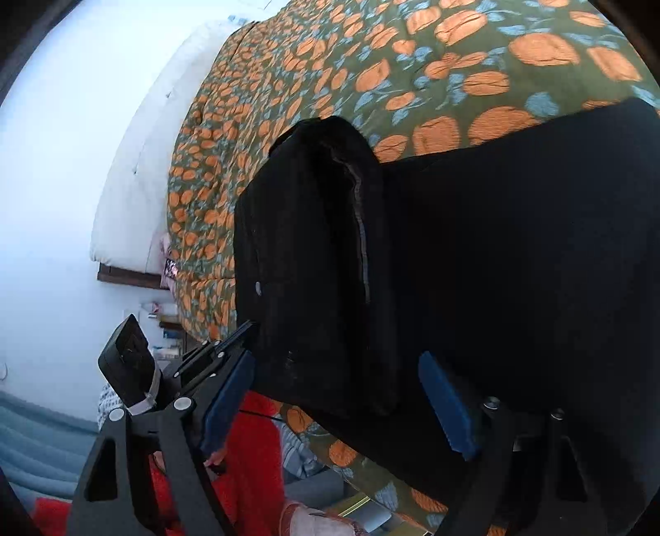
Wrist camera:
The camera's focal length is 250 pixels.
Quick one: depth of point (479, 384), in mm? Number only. 85
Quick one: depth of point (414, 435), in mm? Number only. 103
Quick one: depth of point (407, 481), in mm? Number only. 99
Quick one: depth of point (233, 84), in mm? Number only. 733
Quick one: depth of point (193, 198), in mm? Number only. 666
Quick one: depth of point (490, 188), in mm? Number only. 91
